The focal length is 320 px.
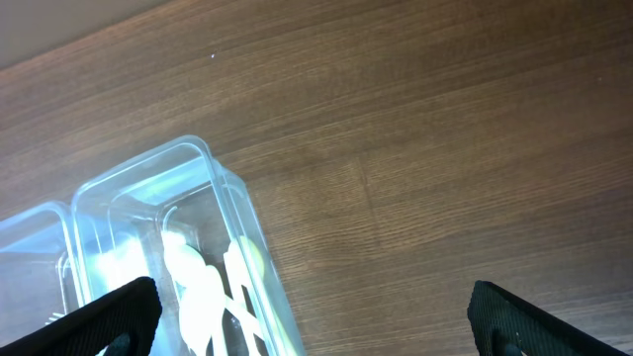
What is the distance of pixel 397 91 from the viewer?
1.131 feet

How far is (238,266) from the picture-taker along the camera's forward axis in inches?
13.15

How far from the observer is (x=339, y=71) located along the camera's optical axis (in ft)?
1.184

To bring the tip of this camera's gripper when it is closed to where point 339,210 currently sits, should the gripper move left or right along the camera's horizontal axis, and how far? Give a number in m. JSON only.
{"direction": "right", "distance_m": 0.027}

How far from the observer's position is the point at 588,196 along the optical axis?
11.50 inches

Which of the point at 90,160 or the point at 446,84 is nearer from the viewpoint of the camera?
the point at 446,84

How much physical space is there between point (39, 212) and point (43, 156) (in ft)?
0.240

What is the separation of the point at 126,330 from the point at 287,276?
0.253m

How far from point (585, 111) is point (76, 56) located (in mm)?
607

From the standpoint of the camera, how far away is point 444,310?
293mm

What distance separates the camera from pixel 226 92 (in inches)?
14.97

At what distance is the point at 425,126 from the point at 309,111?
0.126m

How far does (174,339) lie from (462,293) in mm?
289

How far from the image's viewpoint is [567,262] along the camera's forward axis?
0.932 feet

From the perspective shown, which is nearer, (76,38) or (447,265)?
(447,265)

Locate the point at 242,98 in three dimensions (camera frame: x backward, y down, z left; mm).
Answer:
(-375, -92, 83)

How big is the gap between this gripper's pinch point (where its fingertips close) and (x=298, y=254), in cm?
23.7

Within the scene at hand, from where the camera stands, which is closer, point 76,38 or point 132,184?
point 132,184

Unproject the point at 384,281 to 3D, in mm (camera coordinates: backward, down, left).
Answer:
(-307, 100, -68)

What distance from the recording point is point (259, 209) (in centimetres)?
34.3

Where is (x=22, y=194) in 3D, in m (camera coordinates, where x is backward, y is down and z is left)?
(-0.401, 0.022, 0.368)

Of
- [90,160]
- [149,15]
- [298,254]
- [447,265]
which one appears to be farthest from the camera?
[149,15]

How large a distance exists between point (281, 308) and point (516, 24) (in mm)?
384

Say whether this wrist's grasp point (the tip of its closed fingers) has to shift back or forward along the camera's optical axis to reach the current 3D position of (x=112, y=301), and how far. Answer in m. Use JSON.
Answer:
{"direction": "back", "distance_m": 0.020}

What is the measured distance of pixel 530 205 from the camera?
0.981 feet

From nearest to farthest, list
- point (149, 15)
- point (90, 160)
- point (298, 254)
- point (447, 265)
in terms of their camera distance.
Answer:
point (447, 265) < point (298, 254) < point (90, 160) < point (149, 15)

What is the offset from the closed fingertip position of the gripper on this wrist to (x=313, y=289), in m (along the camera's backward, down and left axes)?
(-0.222, 0.076, 0.000)
